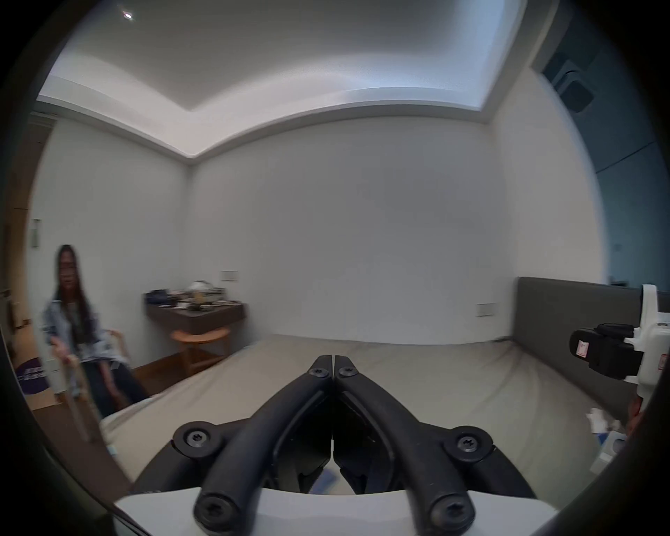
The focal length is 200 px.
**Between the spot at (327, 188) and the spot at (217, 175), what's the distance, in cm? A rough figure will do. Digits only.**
130

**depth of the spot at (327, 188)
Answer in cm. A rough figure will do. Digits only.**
147

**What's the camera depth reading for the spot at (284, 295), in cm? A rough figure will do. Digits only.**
158

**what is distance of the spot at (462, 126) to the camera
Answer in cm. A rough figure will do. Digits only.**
118

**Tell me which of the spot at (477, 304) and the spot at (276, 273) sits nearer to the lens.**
spot at (477, 304)

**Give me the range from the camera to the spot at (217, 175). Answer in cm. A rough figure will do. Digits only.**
175

